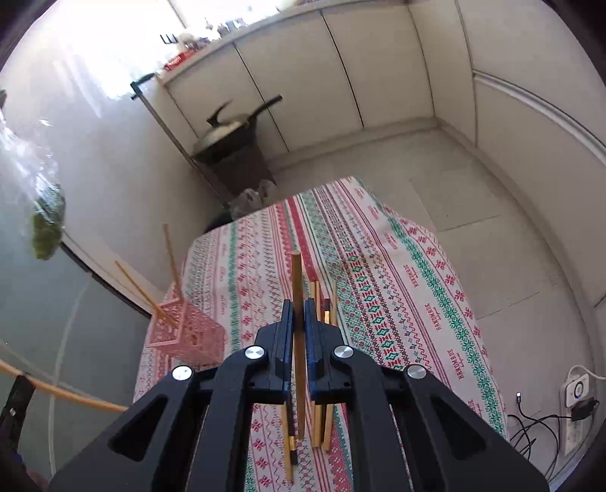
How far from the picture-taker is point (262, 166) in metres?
0.979

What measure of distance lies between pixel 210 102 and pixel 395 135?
0.950 metres

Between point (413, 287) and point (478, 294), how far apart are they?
34.9 cm

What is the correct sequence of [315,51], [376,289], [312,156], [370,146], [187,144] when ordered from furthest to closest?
[312,156] → [370,146] → [187,144] → [315,51] → [376,289]

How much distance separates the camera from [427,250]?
0.318m

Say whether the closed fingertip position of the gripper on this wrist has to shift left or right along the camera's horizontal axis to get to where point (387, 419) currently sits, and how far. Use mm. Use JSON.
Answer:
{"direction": "right", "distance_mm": 23}

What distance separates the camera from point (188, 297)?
17.99 inches

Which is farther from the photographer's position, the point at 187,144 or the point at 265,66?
the point at 187,144

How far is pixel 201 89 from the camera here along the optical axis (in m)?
0.845

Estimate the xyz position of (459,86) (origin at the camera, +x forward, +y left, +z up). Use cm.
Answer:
(56.9, -61.9, 63.2)

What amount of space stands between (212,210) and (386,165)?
83.7 centimetres

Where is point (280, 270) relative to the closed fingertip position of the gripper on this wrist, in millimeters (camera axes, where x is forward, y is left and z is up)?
(267, 33, 3)

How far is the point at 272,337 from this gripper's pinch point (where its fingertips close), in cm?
3.8

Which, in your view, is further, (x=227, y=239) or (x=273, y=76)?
(x=273, y=76)

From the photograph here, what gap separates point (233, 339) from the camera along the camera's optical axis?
350 millimetres

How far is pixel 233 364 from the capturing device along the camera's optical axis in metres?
0.073

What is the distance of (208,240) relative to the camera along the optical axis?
56.1cm

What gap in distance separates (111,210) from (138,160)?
242mm

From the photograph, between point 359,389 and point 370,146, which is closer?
point 359,389

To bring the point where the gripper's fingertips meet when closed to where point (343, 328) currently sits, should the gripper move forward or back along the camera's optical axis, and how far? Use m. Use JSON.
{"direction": "forward", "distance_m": 0.168}

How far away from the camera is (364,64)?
763mm

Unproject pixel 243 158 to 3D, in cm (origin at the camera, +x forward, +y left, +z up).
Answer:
(88.8, 22.8, 37.7)

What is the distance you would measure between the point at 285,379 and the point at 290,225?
40.4 centimetres

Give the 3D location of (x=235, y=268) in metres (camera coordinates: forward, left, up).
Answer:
(0.443, 0.125, -0.036)

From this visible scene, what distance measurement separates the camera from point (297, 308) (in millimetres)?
116

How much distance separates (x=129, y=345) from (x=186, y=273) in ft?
0.786

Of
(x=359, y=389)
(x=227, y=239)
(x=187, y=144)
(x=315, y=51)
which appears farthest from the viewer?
(x=187, y=144)
